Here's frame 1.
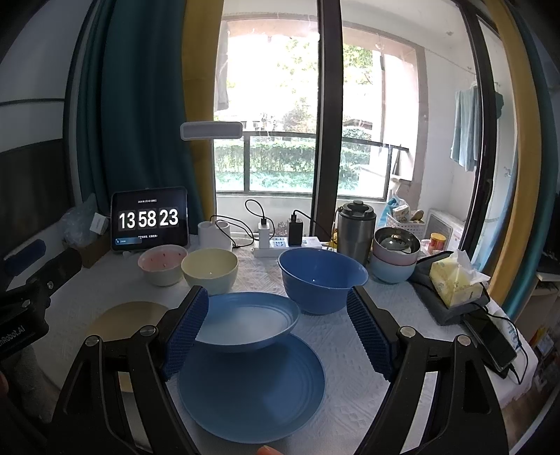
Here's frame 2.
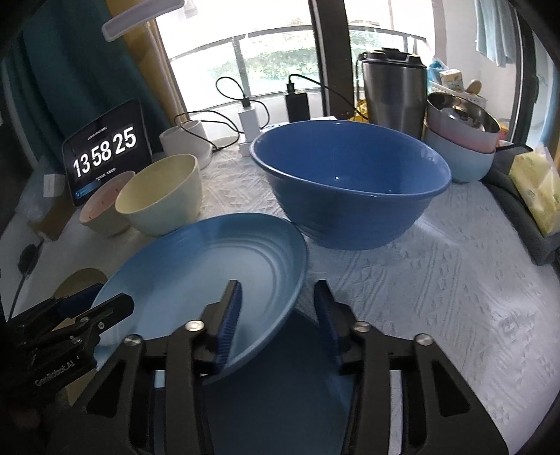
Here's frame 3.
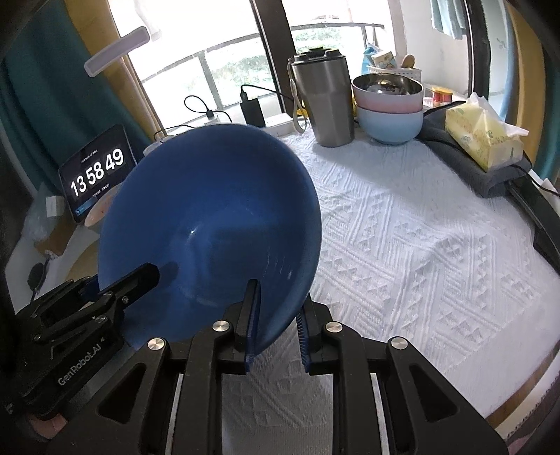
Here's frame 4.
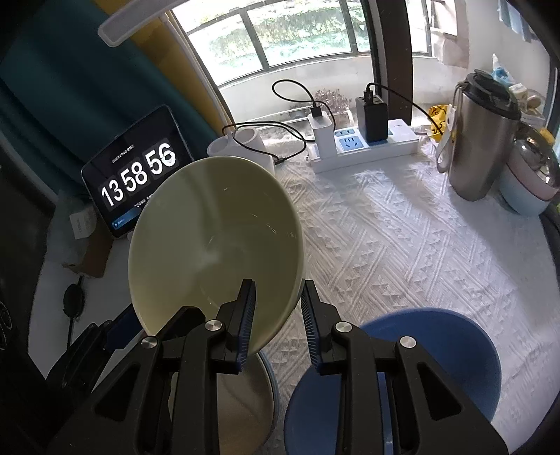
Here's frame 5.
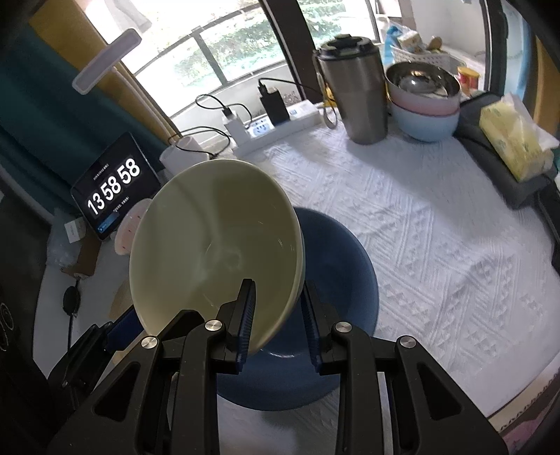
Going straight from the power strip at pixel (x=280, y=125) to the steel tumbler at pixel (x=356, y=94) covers 7 in.
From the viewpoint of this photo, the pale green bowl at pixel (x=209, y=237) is 6 in away.
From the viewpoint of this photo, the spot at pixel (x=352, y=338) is 3 in away.
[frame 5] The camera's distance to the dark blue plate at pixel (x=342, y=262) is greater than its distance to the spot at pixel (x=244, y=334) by 3 in.
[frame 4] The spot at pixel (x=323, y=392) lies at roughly 5 in from the camera.
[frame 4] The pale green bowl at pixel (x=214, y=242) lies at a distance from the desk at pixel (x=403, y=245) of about 8 in.
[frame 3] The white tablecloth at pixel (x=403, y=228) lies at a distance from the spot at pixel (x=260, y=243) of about 6 in.
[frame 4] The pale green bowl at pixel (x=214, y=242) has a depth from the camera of 7 in.
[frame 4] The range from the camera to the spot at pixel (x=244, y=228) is 6 in.
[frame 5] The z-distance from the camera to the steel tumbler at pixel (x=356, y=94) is 9 in.
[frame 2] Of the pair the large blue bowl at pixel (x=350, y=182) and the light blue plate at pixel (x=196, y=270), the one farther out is the large blue bowl.
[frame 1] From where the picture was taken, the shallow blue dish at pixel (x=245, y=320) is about 14 in away.
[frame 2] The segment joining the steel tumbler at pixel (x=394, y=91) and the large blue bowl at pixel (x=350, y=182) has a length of 5 in.
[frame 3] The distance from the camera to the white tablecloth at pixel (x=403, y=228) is 8 in.
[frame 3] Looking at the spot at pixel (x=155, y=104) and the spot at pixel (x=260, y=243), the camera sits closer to the spot at pixel (x=260, y=243).
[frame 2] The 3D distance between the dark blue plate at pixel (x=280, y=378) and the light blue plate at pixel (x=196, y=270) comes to 5 in.
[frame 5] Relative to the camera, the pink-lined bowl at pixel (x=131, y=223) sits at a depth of 15 in.
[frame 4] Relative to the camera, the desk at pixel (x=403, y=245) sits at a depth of 9 in.
